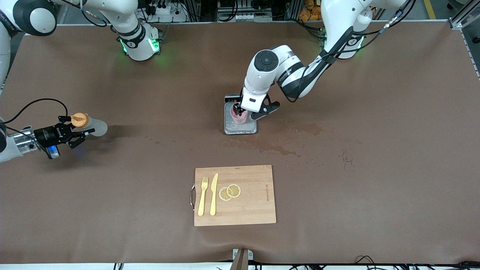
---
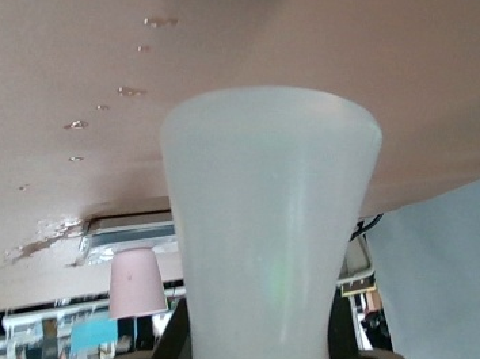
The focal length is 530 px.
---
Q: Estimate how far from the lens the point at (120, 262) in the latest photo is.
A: The point at (120, 262) in the latest photo has a depth from the camera of 72.5 cm.
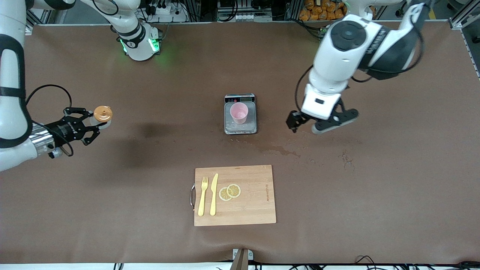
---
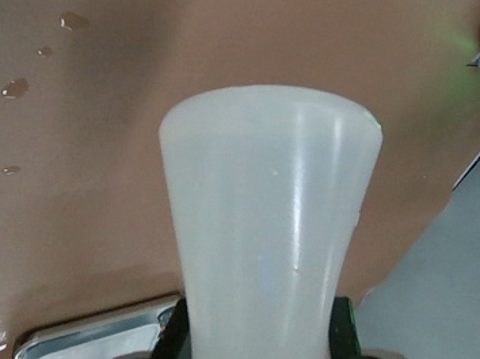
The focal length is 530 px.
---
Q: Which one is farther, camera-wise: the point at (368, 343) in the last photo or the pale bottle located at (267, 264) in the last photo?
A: Of the two, the point at (368, 343) in the last photo and the pale bottle located at (267, 264) in the last photo, the farther is the point at (368, 343) in the last photo.
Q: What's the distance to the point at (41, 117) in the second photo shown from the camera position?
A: Along the camera's viewing axis, the point at (41, 117) in the second photo shown is 36.1 cm out.
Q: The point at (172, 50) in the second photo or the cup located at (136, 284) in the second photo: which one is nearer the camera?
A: From the camera's viewpoint, the closer of the point at (172, 50) in the second photo and the cup located at (136, 284) in the second photo is the point at (172, 50) in the second photo.
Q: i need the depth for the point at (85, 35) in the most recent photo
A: Relative to the camera, the point at (85, 35) in the most recent photo sits at a depth of 35.5 cm.
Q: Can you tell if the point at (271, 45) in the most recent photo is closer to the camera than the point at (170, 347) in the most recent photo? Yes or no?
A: no
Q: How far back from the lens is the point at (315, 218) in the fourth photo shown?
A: From where the picture was taken, the point at (315, 218) in the fourth photo shown is about 15.5 cm away.
